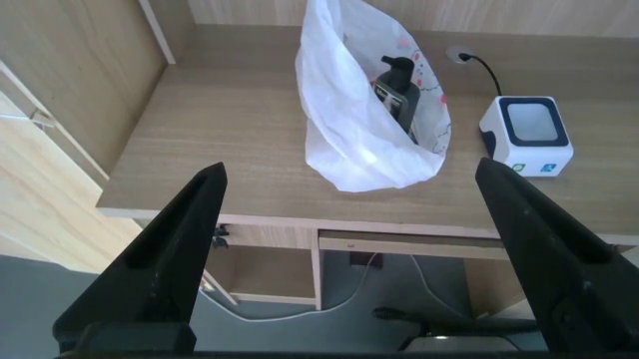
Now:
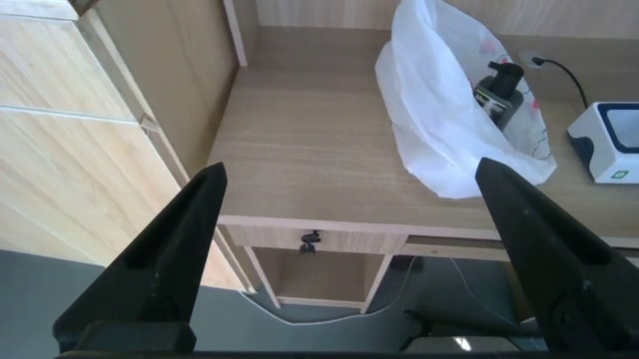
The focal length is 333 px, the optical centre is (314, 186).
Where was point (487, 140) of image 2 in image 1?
[381, 133]
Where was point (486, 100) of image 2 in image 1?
[385, 94]
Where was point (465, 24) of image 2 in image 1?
[380, 20]
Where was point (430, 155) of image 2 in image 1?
[327, 148]
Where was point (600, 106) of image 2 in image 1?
[502, 100]
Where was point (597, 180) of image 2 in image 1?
hidden
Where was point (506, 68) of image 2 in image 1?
[399, 62]
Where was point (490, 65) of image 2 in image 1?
[384, 60]
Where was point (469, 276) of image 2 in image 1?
[427, 273]
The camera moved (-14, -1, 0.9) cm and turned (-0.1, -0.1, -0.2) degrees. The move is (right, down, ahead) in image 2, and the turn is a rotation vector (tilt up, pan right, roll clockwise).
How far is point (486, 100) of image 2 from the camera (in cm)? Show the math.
Same point in image 1: (385, 94)
Lens distortion: small
Corrected for the turn = (385, 94) rotated by (0.1, 0.1, 0.2) degrees = (386, 94)
Disparity in x = 386 − 486 = -100 px
Pixels from centre = 386 − 314 = 72 px
Depth = (focal length × move right − pixels from centre × move ahead) / disparity = (333 × (-14) − 72 × 0.9) / (-100) = (-4662 − 64.8) / (-100) = -4726.8 / (-100) = 47.3 cm
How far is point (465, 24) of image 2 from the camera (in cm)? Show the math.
Same point in image 1: (380, 20)
Lens distortion: small
Corrected for the turn = (380, 20) rotated by (0.1, 0.1, 0.2) degrees = (381, 19)
Disparity in x = 381 − 465 = -84 px
Pixels from centre = 381 − 314 = 67 px
Depth = (focal length × move right − pixels from centre × move ahead) / disparity = (333 × (-14) − 67 × 0.9) / (-84) = (-4662 − 60.3) / (-84) = -4722.3 / (-84) = 56.2 cm
